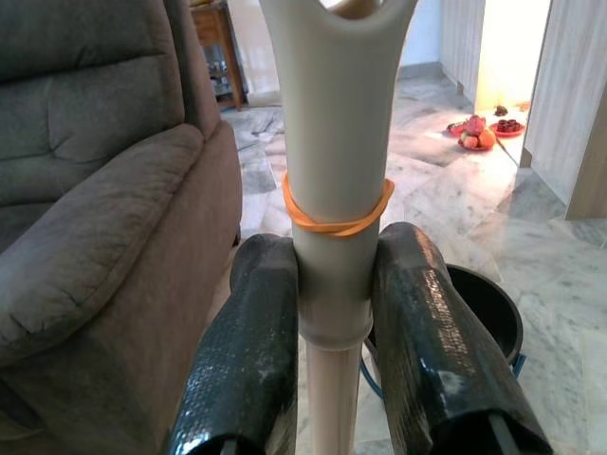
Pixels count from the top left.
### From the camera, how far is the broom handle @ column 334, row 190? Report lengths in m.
I'd estimate 0.074 m.

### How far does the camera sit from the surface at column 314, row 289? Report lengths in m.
About 0.091 m.

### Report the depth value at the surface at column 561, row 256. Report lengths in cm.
Roughly 113.9 cm.

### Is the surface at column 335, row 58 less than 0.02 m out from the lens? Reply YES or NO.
NO.

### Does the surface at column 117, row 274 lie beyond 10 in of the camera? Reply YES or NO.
YES.

